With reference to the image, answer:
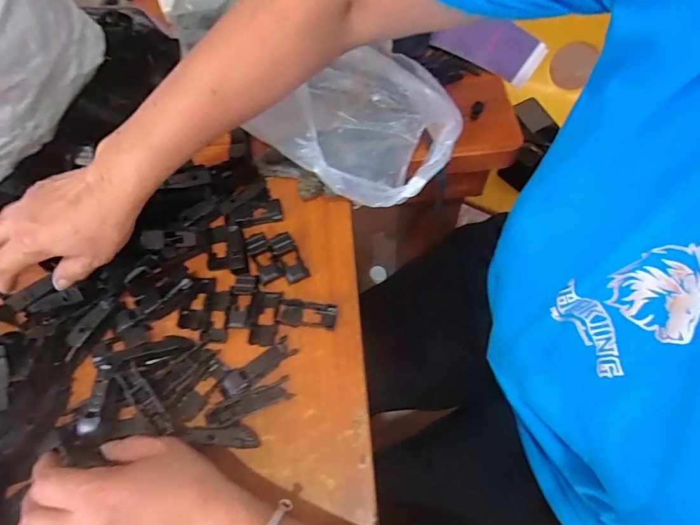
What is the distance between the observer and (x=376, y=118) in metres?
0.446

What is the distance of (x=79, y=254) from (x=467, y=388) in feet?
1.429

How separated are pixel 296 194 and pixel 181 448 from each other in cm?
26.8

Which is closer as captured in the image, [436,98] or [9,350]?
[9,350]

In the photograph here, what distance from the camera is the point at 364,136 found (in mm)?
448

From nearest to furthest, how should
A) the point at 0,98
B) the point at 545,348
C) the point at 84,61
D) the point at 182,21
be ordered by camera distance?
the point at 545,348, the point at 0,98, the point at 84,61, the point at 182,21

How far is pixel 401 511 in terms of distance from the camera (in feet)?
1.486

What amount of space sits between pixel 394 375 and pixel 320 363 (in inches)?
7.48

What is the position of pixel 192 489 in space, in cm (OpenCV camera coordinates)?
(-10.6, 15.2, 28.9)

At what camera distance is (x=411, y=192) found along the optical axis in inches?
17.43

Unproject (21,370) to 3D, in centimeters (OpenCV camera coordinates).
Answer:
(-27.5, 9.1, 36.1)

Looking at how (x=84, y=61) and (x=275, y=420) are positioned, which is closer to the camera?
(x=275, y=420)

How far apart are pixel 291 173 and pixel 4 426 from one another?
1.111ft

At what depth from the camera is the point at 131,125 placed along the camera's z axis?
33.0cm

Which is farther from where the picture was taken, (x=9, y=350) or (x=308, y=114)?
(x=308, y=114)

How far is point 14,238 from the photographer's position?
0.339m

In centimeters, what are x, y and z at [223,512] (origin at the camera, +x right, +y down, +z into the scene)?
(-8.2, 16.4, 28.2)

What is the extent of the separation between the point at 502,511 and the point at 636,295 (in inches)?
12.09

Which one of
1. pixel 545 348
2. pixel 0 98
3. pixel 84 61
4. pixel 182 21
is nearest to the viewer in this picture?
pixel 545 348

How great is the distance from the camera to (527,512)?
44.3cm

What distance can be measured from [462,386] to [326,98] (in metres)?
0.371

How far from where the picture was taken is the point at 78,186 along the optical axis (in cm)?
33.6

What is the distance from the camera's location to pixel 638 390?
25.5 cm
